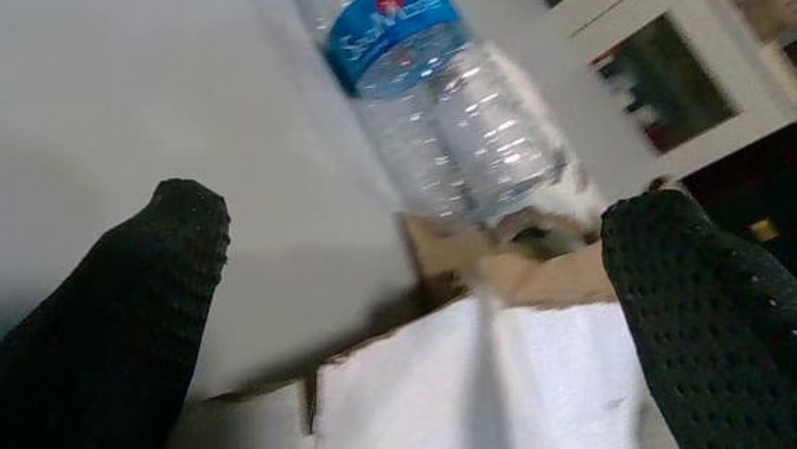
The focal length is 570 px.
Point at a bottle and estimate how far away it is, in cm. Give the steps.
Pixel: (463, 150)
Endpoints: (338, 78), (455, 7)
Span in pixels = √((455 − 338)² + (78 − 7)²) = 137 px
True span ≈ 5.1 cm
Distance = focal length × true span / span in pixels = 570 × 5.1 / 137 = 21.2 cm
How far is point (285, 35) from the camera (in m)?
0.201
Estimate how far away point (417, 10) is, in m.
0.197
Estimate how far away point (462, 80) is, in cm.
20.7
